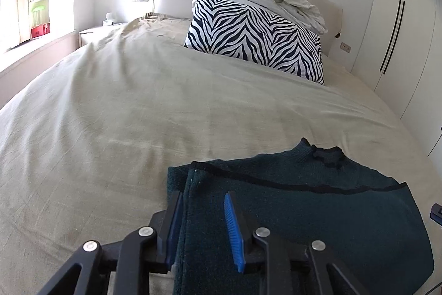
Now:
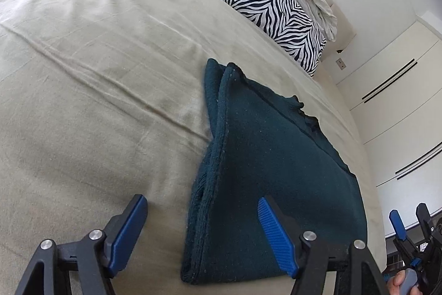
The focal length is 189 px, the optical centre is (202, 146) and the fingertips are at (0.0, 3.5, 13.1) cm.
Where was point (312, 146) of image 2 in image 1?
[338, 200]
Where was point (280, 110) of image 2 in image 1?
[283, 181]
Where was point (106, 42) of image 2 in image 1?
[58, 200]
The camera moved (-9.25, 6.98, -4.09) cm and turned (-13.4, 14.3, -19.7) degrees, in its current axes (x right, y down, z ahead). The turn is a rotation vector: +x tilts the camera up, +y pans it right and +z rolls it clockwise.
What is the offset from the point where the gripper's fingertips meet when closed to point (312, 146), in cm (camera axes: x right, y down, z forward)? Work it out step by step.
In image 1: (338, 200)
Lens distortion: noticeable, but triangulation still works here
Corrected for the turn = (338, 200) rotated by (13.4, -14.3, 19.7) degrees = (258, 179)
Shift in x = 258 - 312 = -54 px
Pixels from centre = 258 - 202 = 56 px
Depth = (focal length * move right - pixels from centre * move ahead) / shift = (189 * (-9.25) - 56 * (-4.09)) / (-54) = (-1748.25 - (-229.04)) / (-54) = -1519.21 / (-54) = 28.1 cm
Right of the camera: about 18.6 cm
Down from the camera: about -0.1 cm
From the fingertips = (right, down, depth) - fingertips = (18.6, -0.1, 28.1) - (0.0, 3.5, 13.1) = (18.6, -3.6, 15.0) cm
If I closed now, would that point be between the fingertips? no
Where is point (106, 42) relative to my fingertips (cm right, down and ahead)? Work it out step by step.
In image 1: (58, 200)
Lens distortion: too large to triangulate
Estimated depth: about 15.0 cm
Right of the camera: about -9.5 cm
Down from the camera: about -10.4 cm
From the fingertips = (right, down, depth) - fingertips = (-9.5, -10.4, 15.0) - (0.0, 3.5, 13.1) = (-9.5, -13.9, 1.9) cm
If I closed now, would that point be between the fingertips? no
